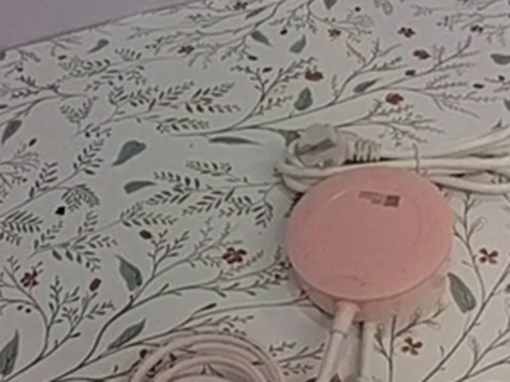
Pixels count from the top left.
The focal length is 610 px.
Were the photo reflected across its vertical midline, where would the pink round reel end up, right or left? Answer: left
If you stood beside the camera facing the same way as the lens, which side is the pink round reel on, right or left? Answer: right
